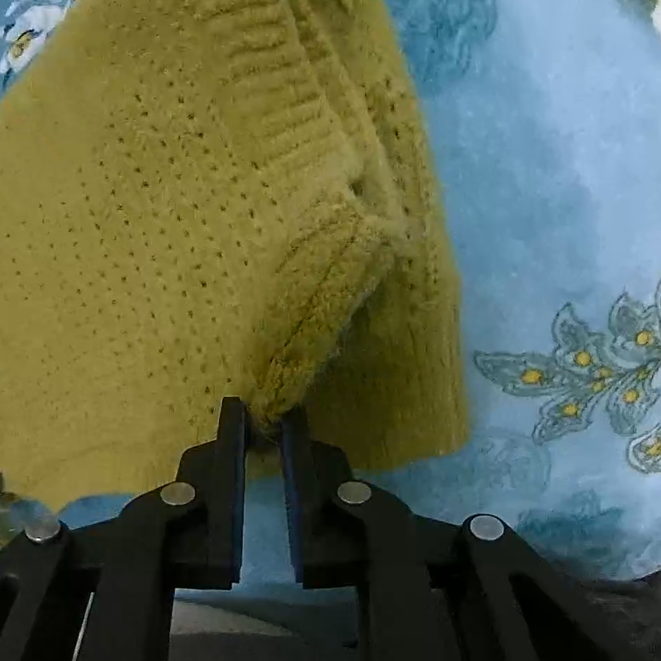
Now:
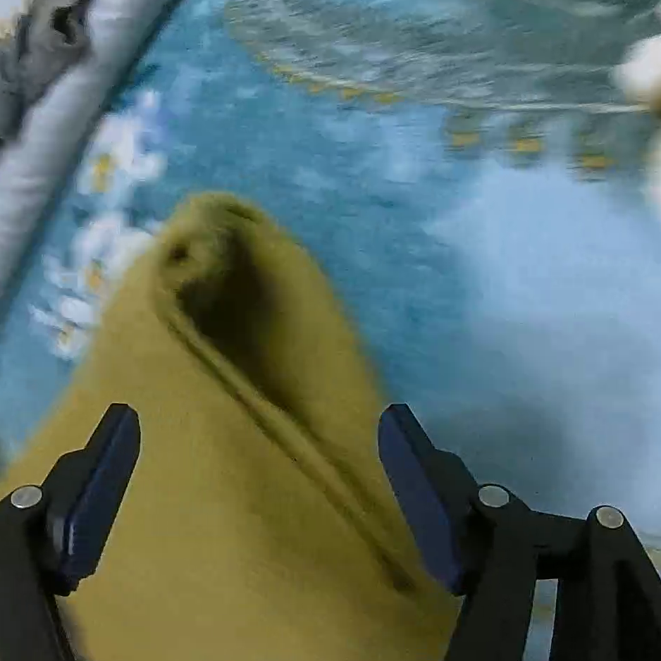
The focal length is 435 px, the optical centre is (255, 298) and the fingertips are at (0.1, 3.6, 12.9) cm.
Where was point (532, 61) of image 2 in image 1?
out of view
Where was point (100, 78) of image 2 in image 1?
out of view
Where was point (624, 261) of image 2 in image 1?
[628, 45]
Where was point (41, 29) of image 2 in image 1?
out of view
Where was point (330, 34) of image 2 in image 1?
out of view
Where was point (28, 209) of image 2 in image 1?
out of view
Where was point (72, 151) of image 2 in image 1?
out of view
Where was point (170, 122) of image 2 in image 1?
out of view
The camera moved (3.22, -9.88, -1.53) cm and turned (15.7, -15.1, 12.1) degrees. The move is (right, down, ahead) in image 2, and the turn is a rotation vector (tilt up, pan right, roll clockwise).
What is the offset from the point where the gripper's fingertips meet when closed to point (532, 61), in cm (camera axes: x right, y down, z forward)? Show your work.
Same point in image 1: out of view, so can't triangulate
Depth: about 12.3 cm
Right of the camera: about 10.6 cm
Down from the camera: about -9.1 cm
From the fingertips = (right, down, depth) - fingertips = (10.6, -9.1, 12.3) - (0.1, 3.6, 12.9) = (10.5, -12.7, -0.6) cm
Would the fingertips close on that exact spot? no
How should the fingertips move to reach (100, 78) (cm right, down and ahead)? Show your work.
Same point in image 1: out of view, so can't triangulate
Depth: about 24.2 cm
Right of the camera: about -10.1 cm
Down from the camera: about -14.2 cm
From the fingertips = (right, down, depth) - fingertips = (-10.1, -14.2, 24.2) - (0.1, 3.6, 12.9) = (-10.2, -17.8, 11.3) cm
Would the fingertips close on that exact spot? no
